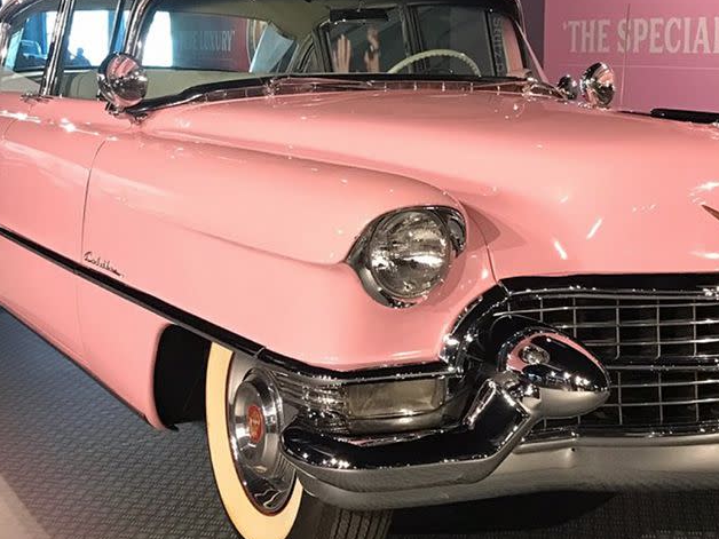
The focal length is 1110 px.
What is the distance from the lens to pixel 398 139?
2597mm

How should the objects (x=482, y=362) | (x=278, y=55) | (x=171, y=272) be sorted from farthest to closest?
(x=278, y=55), (x=171, y=272), (x=482, y=362)

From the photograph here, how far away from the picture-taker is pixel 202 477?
321 cm

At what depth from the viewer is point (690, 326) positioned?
2234mm

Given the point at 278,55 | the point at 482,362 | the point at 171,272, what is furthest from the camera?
the point at 278,55

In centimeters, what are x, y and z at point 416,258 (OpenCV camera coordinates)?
(11, -2, 209)

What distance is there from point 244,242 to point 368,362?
0.41 meters

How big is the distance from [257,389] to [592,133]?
944mm

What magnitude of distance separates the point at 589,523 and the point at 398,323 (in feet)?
3.58

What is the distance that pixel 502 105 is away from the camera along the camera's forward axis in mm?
2989

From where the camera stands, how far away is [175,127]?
9.78 feet

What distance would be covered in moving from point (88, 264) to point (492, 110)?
1152 millimetres

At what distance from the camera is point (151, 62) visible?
126 inches

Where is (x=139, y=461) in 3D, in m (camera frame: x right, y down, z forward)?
(-0.65, 0.57, 3.35)

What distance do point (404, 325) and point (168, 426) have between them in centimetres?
97

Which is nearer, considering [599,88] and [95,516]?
[95,516]

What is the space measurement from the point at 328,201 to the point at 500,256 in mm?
359

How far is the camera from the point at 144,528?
9.49 ft

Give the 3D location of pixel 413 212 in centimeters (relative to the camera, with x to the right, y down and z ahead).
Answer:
(10, -11, 209)

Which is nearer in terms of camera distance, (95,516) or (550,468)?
(550,468)

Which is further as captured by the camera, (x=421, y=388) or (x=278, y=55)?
(x=278, y=55)

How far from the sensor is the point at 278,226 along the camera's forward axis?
222cm

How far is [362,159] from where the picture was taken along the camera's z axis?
2.59 meters
